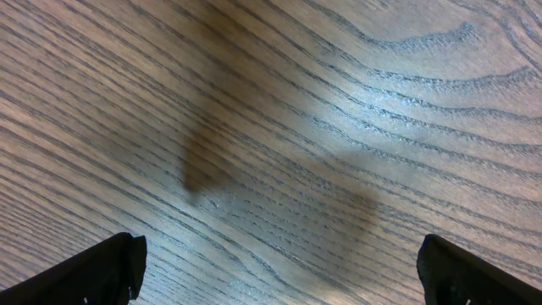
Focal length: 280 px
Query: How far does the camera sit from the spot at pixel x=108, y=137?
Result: 12.0 centimeters
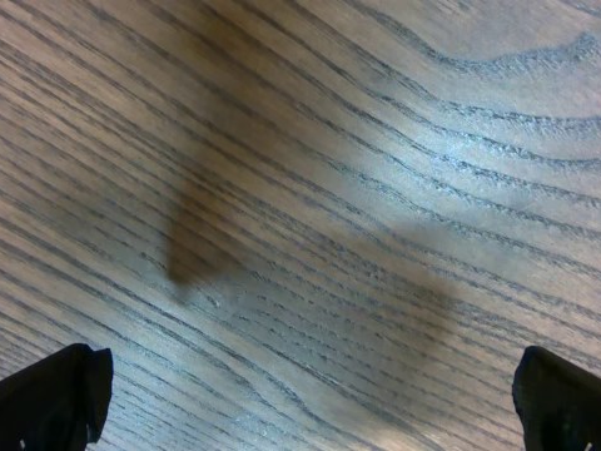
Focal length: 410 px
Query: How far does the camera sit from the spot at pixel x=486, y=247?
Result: 12.0 centimeters
